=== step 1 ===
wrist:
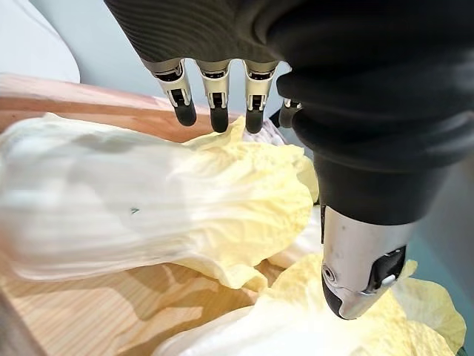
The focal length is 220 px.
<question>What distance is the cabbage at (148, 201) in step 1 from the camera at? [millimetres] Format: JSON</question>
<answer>{"result_mm": 134}</answer>
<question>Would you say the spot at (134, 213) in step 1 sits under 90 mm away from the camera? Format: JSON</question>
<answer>{"result": false}</answer>
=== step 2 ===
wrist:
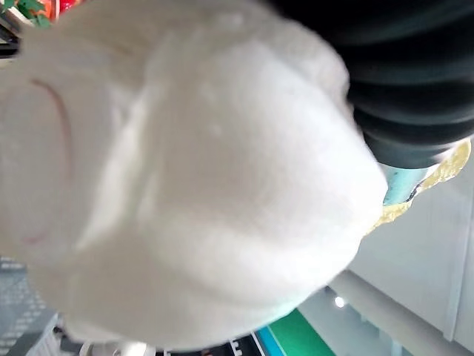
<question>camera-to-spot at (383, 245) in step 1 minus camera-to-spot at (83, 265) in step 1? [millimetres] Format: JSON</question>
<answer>{"result_mm": -41}</answer>
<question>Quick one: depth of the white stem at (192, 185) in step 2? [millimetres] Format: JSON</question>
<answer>{"result_mm": 67}</answer>
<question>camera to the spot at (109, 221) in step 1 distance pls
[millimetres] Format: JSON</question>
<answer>{"result_mm": 119}</answer>
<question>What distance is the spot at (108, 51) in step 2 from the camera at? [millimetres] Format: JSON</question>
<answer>{"result_mm": 63}</answer>
